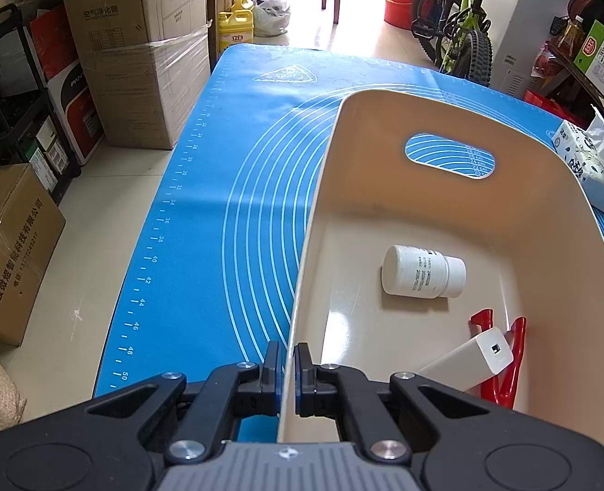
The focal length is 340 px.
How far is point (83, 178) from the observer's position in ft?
2.97

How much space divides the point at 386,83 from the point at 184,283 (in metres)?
0.40

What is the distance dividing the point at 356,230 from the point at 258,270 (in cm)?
9.2

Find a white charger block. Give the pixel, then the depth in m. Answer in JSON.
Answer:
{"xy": [470, 358], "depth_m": 0.185}

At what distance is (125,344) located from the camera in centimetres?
22.7

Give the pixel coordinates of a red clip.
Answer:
(515, 346)

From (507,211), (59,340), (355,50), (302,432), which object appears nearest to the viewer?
(302,432)

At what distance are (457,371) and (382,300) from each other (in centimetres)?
8.7

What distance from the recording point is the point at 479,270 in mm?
287

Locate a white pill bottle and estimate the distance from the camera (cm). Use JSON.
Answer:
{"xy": [422, 272], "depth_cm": 24.2}

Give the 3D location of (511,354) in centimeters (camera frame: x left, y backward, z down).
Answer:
(-13.6, -18.5, 6.8)

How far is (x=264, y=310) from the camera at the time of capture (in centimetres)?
25.5

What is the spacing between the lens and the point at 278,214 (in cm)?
30.6

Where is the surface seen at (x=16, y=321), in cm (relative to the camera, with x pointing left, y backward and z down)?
(67.5, -59.4, 16.5)

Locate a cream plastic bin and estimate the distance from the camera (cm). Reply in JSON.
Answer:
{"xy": [532, 184], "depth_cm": 24.6}

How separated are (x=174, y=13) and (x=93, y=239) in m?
0.65

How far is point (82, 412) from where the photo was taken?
2.31 inches

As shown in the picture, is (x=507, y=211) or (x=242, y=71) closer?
(x=507, y=211)

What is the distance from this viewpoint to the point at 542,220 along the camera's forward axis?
246 millimetres

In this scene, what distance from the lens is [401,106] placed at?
23.3 centimetres

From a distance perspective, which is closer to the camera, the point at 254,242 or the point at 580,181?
the point at 254,242
